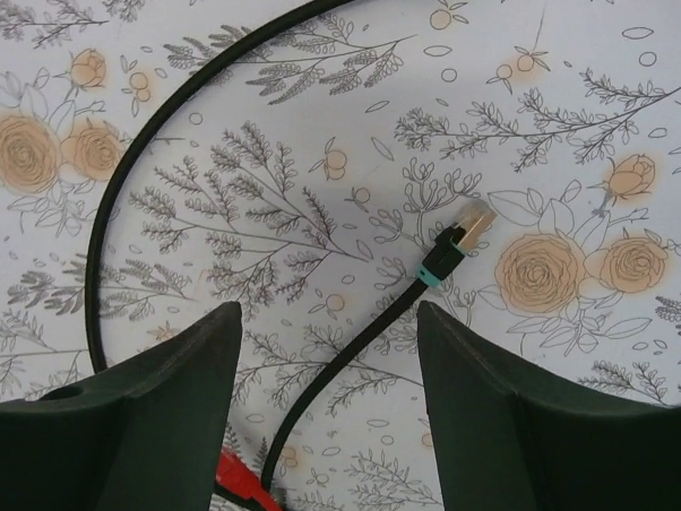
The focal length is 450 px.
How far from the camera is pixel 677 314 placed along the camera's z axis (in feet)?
0.67

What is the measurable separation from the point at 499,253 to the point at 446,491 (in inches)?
4.83

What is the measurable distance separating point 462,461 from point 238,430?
0.18 m

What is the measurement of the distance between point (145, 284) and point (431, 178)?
155 mm

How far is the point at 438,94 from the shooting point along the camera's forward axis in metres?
0.19

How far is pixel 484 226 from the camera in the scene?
0.638 feet

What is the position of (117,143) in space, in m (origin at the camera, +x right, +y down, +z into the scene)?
(-0.110, -0.055, 0.215)

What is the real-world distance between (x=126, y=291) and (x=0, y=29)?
0.455ft

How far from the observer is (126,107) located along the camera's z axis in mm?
210

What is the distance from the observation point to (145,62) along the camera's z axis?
0.20 m

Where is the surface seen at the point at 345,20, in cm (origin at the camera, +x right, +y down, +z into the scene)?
(0.2, -10.1, 19.1)

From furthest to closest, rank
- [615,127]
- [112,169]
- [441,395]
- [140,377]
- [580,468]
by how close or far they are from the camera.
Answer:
[112,169] > [615,127] > [441,395] > [140,377] > [580,468]

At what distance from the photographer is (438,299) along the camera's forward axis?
0.21 m

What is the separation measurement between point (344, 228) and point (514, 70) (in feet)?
0.33

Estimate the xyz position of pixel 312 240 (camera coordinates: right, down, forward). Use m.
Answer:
(-0.013, -0.007, 0.215)

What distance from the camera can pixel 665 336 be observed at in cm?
20.8

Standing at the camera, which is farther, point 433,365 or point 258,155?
point 258,155

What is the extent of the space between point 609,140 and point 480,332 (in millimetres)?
102

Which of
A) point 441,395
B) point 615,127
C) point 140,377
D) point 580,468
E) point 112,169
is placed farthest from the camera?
point 112,169

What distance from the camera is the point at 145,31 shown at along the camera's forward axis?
0.20 metres

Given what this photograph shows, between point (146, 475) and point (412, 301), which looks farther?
point (412, 301)

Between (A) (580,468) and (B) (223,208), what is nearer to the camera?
(A) (580,468)

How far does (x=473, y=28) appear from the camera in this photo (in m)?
0.19
